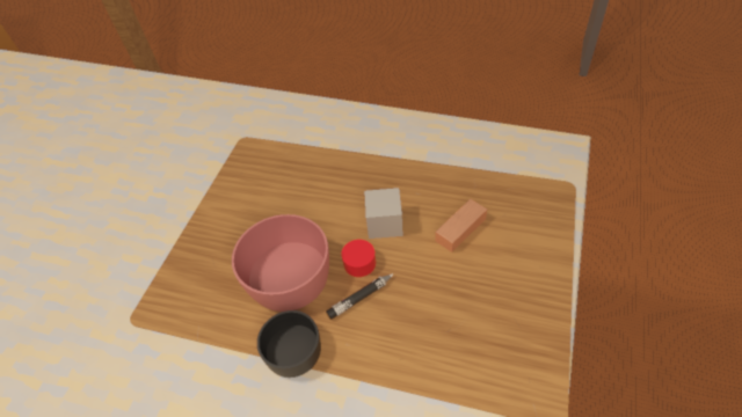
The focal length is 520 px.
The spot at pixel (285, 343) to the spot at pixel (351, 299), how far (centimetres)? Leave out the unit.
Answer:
8
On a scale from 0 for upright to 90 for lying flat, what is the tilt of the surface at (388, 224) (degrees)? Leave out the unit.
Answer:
0
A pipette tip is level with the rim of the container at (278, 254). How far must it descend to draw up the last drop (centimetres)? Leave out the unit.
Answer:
5
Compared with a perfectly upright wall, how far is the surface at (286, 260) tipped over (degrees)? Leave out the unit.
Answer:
90
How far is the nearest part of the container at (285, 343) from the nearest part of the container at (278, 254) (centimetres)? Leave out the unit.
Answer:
1
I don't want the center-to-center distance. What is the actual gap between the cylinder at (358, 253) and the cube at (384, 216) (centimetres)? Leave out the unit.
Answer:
2
